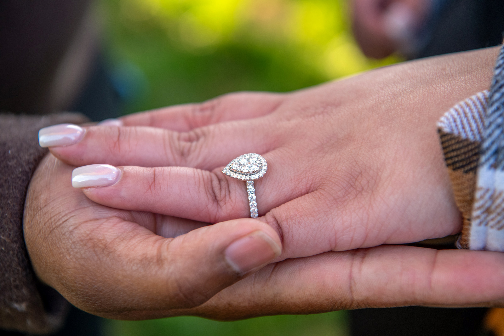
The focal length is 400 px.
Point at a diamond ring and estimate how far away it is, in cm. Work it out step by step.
Location: (248, 174)
Edges: (244, 154), (255, 217)
Span in the image = sqrt((255 - 244)^2 + (217 - 154)^2) = 64 px
Physical span: about 2.0 cm
Depth = focal length * physical span / span in the image = 400 * 2.0 / 64 = 12.5 cm
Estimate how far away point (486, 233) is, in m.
0.103
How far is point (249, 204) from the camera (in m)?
0.124
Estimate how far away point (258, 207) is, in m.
0.125
